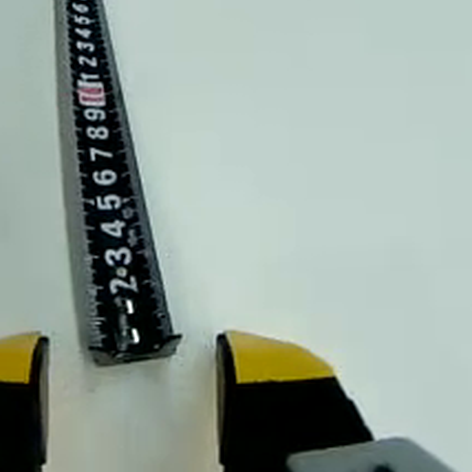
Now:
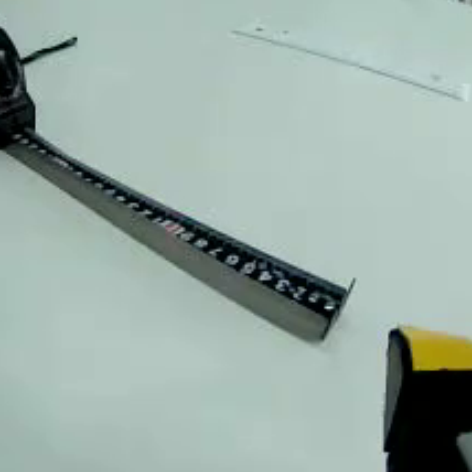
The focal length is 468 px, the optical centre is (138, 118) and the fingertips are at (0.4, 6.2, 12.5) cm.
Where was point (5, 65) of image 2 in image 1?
out of view
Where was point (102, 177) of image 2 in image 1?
[101, 0]
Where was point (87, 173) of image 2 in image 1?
out of view
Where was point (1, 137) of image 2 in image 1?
out of view
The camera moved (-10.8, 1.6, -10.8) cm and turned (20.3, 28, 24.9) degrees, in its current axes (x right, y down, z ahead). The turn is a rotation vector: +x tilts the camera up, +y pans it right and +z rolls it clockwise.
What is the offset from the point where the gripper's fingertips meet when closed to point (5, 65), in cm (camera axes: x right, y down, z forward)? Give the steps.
Match in image 1: out of view, so can't triangulate
Depth by eye ≈ 33.5 cm
Right of the camera ≈ -9.9 cm
Down from the camera ≈ -4.0 cm
Offset = (right, down, depth) − fingertips = (-9.9, -4.0, 33.5) − (0.4, 6.2, 12.5) = (-10.3, -10.2, 21.0) cm
Would closing now pinch that exact spot? no
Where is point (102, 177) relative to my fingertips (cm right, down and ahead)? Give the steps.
Match in image 1: (101, 0)
Lens distortion: small
Without the rotation = (101, 0) rotated by (-20.3, -28, -24.9) degrees = (-171, 248)
Parallax in x = -171 − 102 = -273 px
Pixels from centre = -171 − 138 = -309 px
Depth = (focal length × move right − pixels from centre × move ahead) / parallax = (468 × (-10.8) − (-309) × (-10.8)) / (-273) = (-5054.4 − 3337.2) / (-273) = -8391.6 / (-273) = 30.7 cm
Right of the camera = (x − centre x) × depth / focal length = (102 − 138) × 30.7 / 468 = -2.4 cm
Down from the camera = (y − centre y) × depth / focal length = (177 − 118) × 30.7 / 468 = 3.9 cm
Offset = (right, down, depth) − fingertips = (-2.4, 3.9, 30.7) − (0.4, 6.2, 12.5) = (-2.8, -2.3, 18.2) cm
Would closing now pinch that exact spot? no
